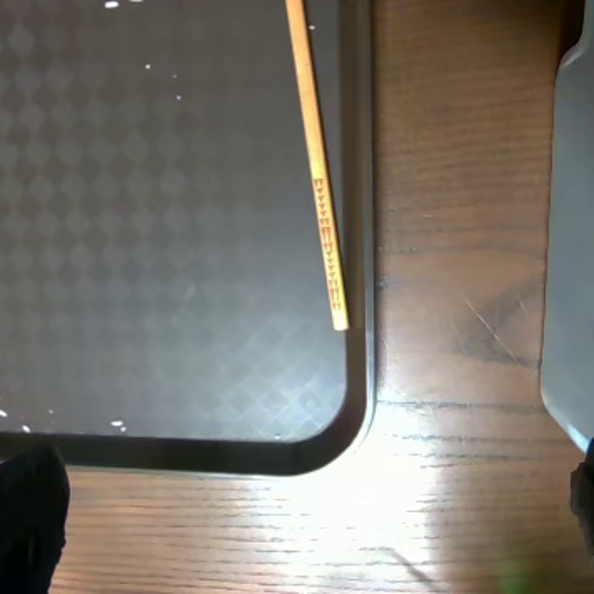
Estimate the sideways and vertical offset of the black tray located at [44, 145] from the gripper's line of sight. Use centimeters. left by 13.5cm, up by 2.6cm
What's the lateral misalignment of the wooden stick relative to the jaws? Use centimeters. right by 0.6cm
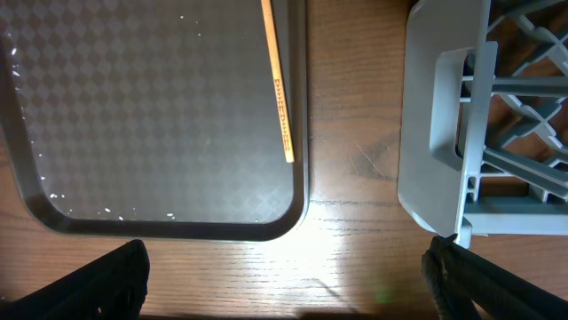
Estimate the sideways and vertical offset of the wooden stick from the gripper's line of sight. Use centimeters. left by 0.6cm, up by 5.7cm
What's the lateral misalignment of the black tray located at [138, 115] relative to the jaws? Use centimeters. left by 13.5cm
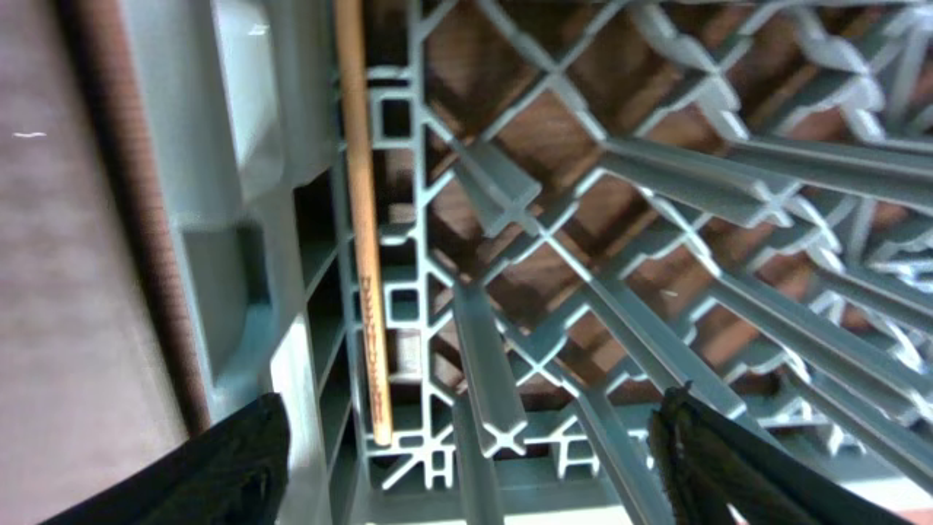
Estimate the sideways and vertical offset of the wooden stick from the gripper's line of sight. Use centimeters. left by 3.3cm, up by 4.7cm
